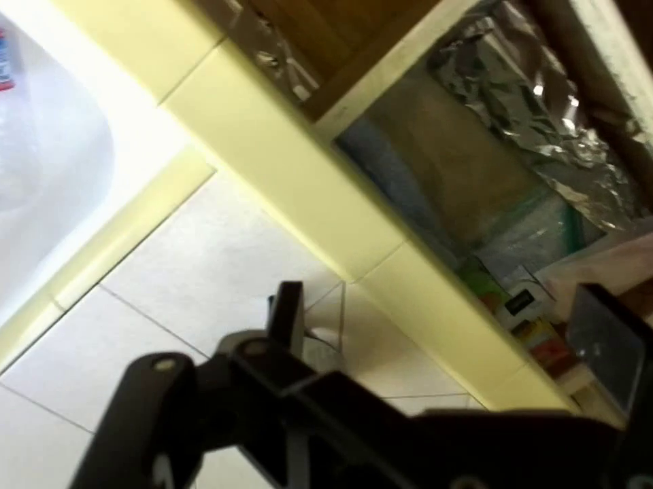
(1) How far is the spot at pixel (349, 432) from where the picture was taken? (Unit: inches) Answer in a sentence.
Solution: The camera is 3.2 in from the spot at pixel (349, 432).
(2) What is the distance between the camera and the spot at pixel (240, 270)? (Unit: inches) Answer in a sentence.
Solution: It's 12.3 in away.
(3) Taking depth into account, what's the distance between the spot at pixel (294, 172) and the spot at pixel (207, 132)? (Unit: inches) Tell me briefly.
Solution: Somewhere around 2.0 in.
